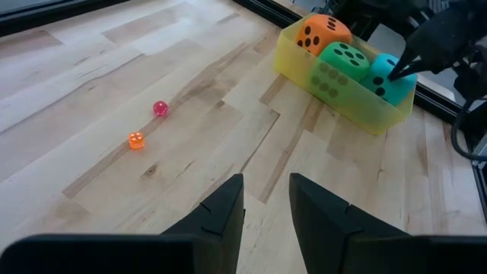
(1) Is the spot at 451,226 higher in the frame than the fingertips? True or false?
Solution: False
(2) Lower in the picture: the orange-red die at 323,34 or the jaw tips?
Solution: The jaw tips
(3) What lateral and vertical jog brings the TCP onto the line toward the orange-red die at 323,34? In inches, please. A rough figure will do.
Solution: Right: 5 inches and up: 3 inches
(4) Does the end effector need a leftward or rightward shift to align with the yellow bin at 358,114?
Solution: Right
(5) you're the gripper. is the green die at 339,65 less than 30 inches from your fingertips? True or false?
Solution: True
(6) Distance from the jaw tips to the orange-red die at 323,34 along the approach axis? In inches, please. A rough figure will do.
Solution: 16 inches
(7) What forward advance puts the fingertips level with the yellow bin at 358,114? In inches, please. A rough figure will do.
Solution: 12 inches
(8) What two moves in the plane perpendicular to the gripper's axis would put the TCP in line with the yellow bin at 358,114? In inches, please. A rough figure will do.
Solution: Right: 7 inches and down: 2 inches
